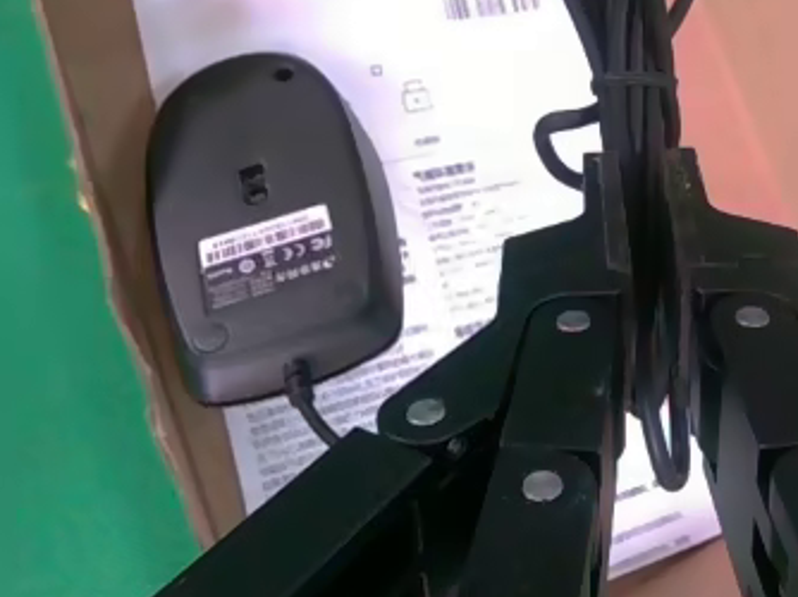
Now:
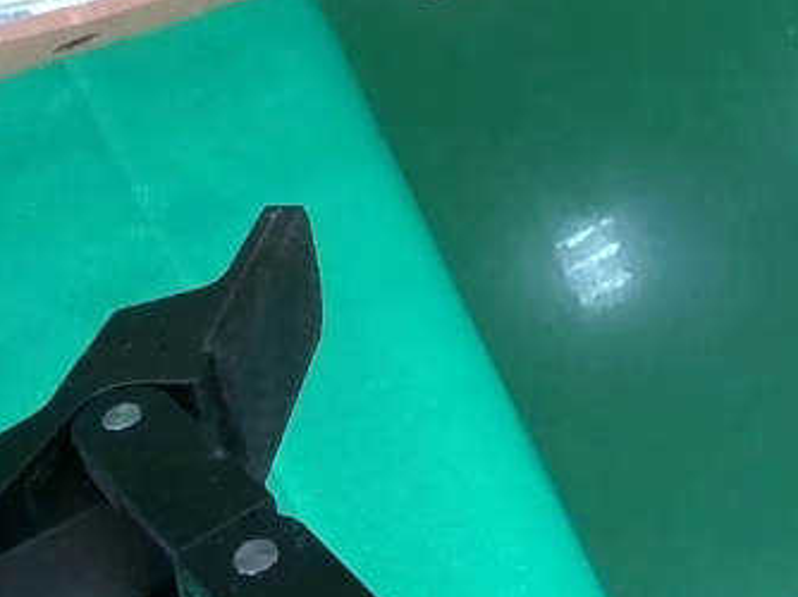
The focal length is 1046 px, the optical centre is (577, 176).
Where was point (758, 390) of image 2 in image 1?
out of view
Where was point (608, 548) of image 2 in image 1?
out of view
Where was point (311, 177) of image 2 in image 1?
out of view
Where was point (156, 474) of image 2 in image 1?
on the gripper
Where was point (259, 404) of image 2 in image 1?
on the gripper
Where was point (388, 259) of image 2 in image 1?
out of view
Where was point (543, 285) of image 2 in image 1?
out of view
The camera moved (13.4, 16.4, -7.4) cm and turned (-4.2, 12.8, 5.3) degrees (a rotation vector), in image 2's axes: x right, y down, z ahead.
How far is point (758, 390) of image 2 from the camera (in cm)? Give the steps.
Match in image 1: out of view, so can't triangulate
Depth by eye ≈ 49.4 cm
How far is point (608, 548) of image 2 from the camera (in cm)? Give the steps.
Match in image 1: out of view, so can't triangulate
Depth by eye ≈ 45.5 cm
